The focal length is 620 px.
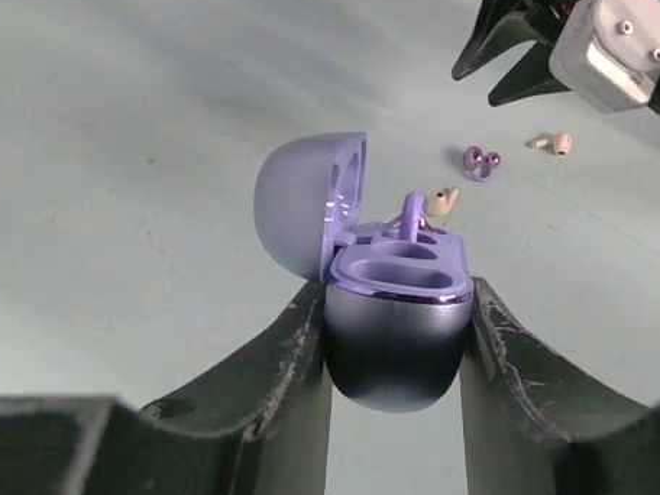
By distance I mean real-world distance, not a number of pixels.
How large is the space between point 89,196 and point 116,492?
1.432ft

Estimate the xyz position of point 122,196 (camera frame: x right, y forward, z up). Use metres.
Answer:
(-0.139, 0.442, 0.036)

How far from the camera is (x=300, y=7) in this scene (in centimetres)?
53.0

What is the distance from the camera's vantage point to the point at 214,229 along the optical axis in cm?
43.6

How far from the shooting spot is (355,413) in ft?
0.239

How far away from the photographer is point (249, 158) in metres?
0.462

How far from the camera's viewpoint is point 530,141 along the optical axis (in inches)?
19.21

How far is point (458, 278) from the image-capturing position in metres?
0.116

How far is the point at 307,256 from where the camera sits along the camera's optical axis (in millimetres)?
131

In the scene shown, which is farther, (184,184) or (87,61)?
(87,61)

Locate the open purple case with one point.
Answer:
(397, 364)

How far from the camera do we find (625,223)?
461 millimetres

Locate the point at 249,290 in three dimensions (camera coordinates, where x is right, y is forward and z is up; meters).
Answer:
(-0.050, 0.418, -0.027)

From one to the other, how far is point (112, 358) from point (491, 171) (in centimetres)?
29.3

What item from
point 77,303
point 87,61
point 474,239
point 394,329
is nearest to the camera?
point 394,329

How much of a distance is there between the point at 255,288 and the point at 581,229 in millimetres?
245

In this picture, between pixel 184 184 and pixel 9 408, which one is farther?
pixel 184 184

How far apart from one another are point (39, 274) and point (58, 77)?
15.8 centimetres
